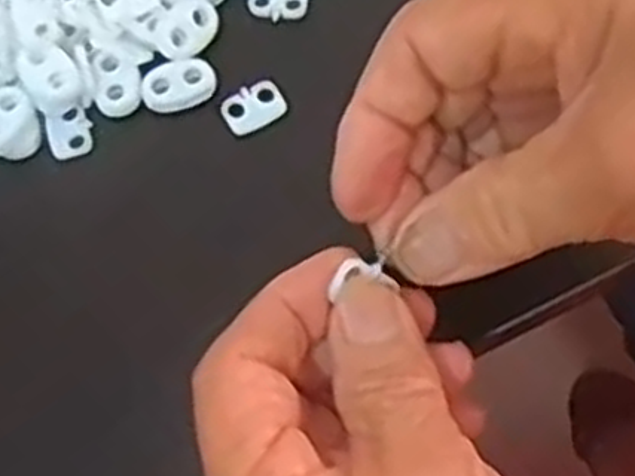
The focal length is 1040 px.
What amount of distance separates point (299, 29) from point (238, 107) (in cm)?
3.7

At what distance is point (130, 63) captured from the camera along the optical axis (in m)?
0.335

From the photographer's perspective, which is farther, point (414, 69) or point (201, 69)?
point (201, 69)

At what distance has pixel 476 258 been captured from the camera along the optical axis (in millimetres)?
238

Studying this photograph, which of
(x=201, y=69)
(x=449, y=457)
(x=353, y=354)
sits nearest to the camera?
(x=449, y=457)

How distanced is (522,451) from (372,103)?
2.414 ft

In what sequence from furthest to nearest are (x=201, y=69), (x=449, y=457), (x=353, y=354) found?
(x=201, y=69) > (x=353, y=354) > (x=449, y=457)

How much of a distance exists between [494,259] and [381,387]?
4.0 centimetres

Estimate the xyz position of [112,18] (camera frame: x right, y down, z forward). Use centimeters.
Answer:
(-6.3, -6.8, 33.7)

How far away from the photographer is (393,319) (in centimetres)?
23.8

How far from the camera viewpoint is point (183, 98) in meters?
0.333

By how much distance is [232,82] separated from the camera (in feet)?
1.093

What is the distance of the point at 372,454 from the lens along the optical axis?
0.706ft

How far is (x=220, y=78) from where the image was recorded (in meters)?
0.334

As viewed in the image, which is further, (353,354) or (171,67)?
(171,67)

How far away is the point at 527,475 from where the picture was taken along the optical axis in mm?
900

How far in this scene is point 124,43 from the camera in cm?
33.6

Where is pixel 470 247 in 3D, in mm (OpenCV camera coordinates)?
(35, 2, 238)

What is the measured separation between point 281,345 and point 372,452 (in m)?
0.033

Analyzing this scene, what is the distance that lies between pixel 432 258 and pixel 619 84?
0.058 meters

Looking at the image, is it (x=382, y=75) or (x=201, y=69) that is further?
(x=201, y=69)

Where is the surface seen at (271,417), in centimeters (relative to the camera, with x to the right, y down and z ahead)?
(-0.9, 3.7, 21.5)

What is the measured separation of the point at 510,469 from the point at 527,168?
29.14 inches
